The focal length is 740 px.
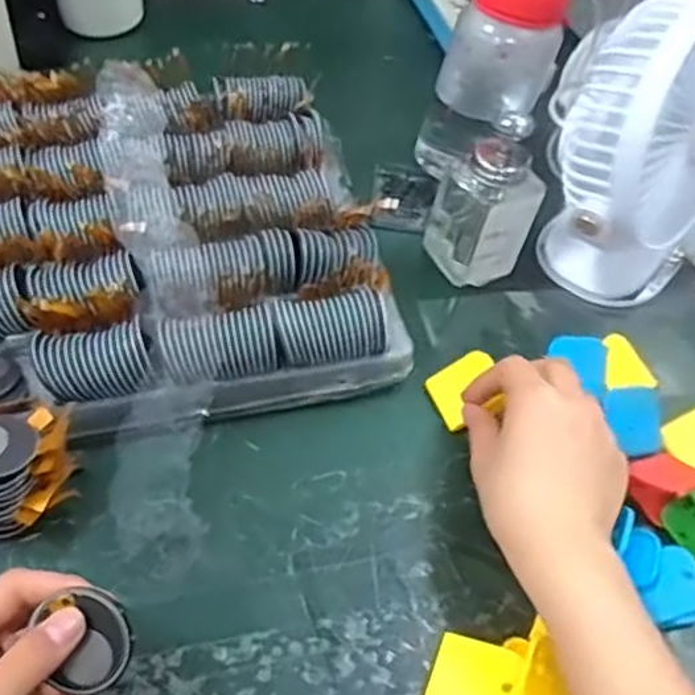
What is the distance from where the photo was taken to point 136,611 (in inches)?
14.61

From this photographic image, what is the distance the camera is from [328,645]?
377mm

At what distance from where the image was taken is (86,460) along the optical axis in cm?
42.5

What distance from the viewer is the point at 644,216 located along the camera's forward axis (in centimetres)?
46.8

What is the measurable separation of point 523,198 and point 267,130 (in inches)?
7.61

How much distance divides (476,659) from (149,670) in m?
0.164

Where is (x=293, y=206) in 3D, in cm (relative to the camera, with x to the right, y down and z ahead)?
(-4.0, -9.6, 50.8)

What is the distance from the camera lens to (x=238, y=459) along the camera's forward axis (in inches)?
17.15

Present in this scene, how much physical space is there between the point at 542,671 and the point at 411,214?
0.366 m

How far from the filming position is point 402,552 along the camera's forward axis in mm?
413

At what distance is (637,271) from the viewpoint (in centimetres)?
54.8

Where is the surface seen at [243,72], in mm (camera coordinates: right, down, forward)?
(-90, -229, 612)

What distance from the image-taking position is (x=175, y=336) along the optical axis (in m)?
0.430

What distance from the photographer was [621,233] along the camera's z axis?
1.523 ft

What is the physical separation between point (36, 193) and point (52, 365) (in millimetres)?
156

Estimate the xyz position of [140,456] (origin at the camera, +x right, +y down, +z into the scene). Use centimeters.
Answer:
(-11.9, 6.2, 40.3)

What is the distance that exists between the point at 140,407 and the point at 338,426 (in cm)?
12.6

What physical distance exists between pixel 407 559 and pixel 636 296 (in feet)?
0.910
